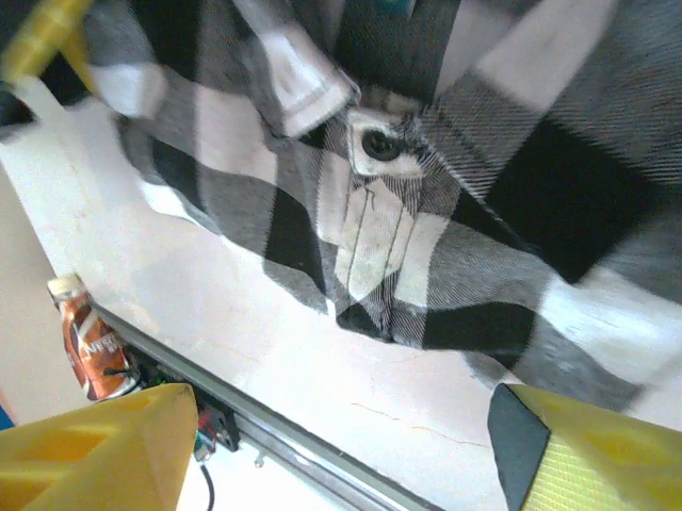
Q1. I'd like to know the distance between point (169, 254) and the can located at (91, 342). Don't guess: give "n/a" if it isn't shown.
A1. Around 258 millimeters.

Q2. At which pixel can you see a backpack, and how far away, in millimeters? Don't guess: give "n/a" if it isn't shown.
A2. n/a

